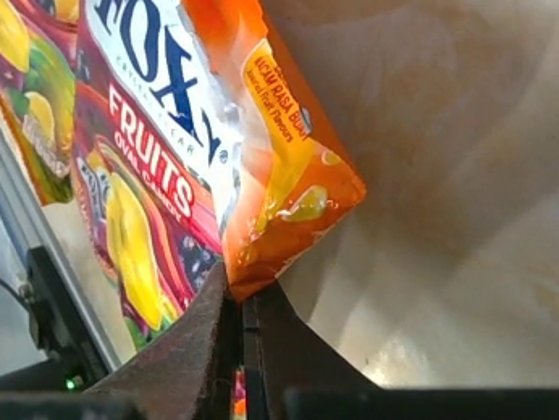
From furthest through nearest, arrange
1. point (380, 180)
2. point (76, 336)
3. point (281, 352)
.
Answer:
point (76, 336) → point (380, 180) → point (281, 352)

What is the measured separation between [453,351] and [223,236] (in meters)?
0.052

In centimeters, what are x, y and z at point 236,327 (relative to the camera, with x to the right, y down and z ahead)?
(-0.7, 2.0, 10.9)

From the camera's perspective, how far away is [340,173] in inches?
4.07

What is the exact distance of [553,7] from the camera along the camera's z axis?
95 millimetres

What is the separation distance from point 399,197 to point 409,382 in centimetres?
4.3

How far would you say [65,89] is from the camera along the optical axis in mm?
227

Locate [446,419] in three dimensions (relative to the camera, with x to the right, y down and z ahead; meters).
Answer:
(0.009, 0.011, 0.034)

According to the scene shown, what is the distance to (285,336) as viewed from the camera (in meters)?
0.096

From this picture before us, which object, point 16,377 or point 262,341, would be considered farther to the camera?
point 16,377

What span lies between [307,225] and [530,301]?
4.2 cm

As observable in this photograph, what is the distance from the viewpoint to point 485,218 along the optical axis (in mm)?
116

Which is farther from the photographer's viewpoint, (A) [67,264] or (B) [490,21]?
(A) [67,264]

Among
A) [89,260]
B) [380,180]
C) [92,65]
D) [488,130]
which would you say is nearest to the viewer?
[488,130]

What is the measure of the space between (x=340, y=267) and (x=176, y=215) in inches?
1.68

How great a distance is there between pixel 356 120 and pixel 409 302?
0.134 ft

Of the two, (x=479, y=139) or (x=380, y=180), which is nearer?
(x=479, y=139)

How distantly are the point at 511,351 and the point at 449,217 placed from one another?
0.088 ft

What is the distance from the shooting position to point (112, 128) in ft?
0.585

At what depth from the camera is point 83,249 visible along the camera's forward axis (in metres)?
0.327

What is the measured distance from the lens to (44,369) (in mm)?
352

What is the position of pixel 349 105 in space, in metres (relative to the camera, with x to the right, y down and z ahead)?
(0.015, -0.023, 0.137)

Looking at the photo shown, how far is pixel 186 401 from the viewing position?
0.071m
